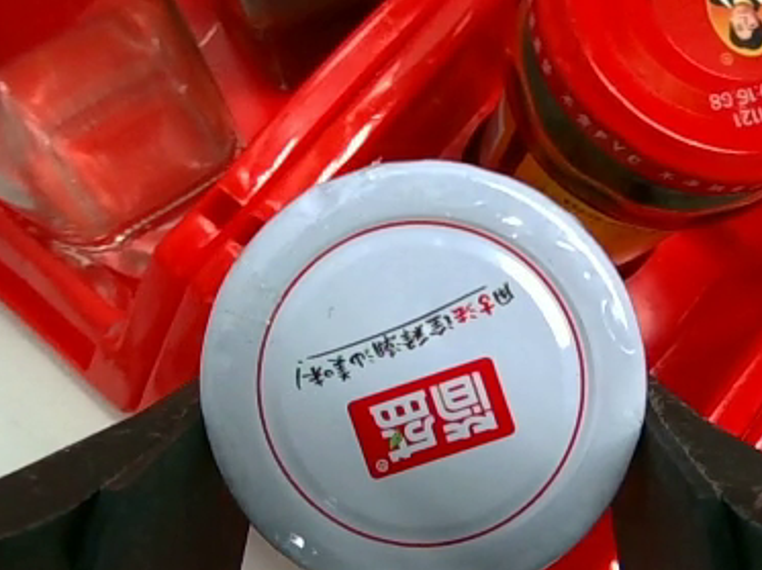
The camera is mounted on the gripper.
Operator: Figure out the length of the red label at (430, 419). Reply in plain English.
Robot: My estimate is 2.1cm.
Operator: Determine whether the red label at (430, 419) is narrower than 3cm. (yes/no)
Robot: yes
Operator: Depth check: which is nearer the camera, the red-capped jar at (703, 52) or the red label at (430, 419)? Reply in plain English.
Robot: The red label is closer to the camera.
